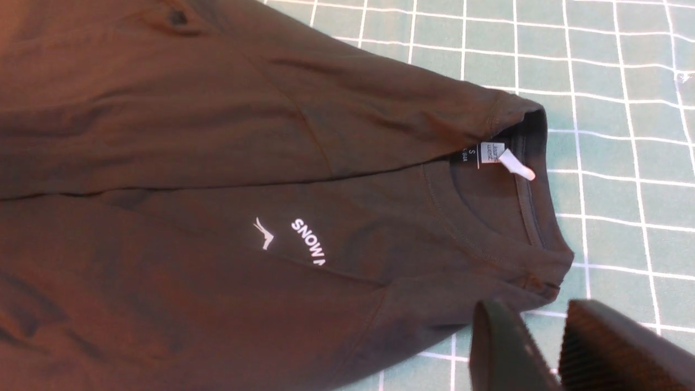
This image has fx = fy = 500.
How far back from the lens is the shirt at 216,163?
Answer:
about 41.1 centimetres
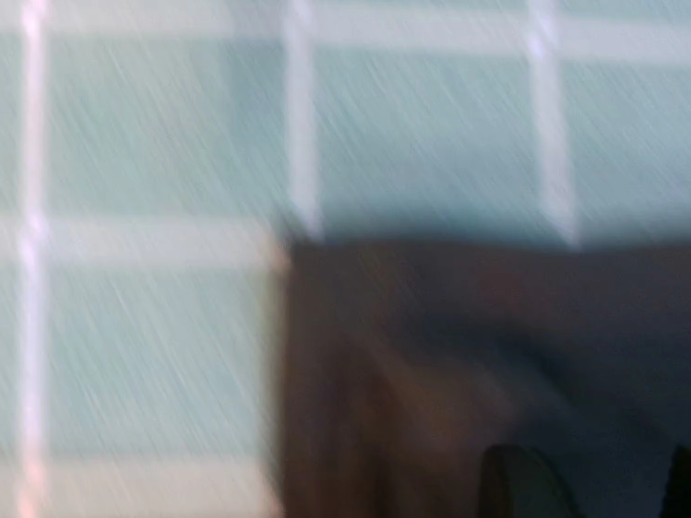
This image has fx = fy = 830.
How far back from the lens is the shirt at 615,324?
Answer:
about 15.5 centimetres
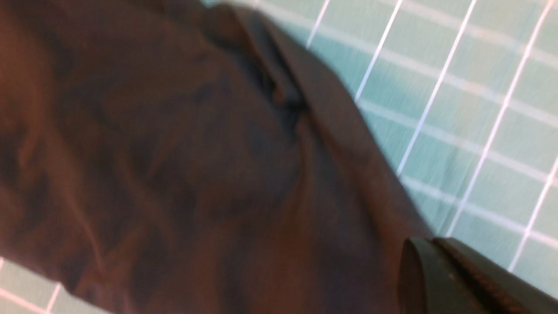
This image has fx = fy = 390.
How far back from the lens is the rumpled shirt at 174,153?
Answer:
about 28.0 centimetres
